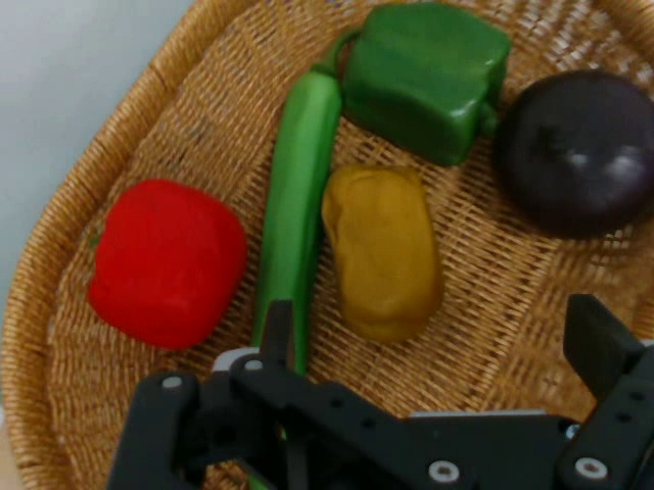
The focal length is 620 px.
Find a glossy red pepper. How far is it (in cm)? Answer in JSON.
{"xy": [164, 260], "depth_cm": 27.1}
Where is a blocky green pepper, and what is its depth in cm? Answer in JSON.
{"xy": [429, 77], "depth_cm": 30.4}
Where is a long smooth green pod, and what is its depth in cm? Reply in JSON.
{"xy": [295, 204], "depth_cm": 31.6}
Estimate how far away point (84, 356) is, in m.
0.305
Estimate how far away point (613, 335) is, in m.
0.153
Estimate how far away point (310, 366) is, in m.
0.319
